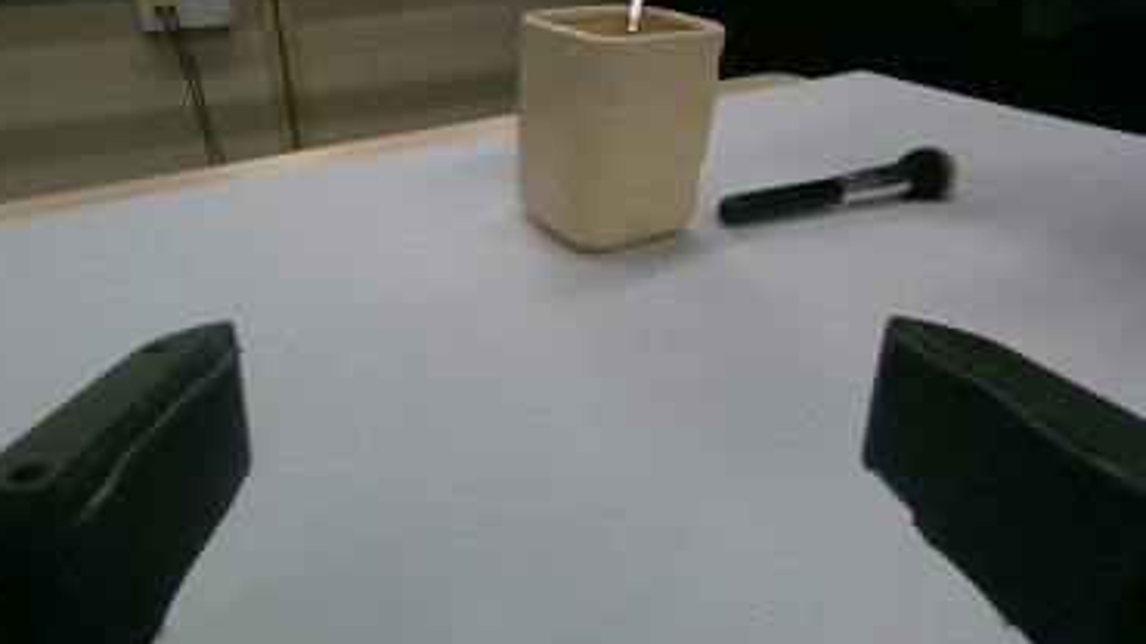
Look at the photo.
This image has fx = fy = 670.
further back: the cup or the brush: brush
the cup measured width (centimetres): 9.7
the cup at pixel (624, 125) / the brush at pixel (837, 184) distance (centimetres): 16.6
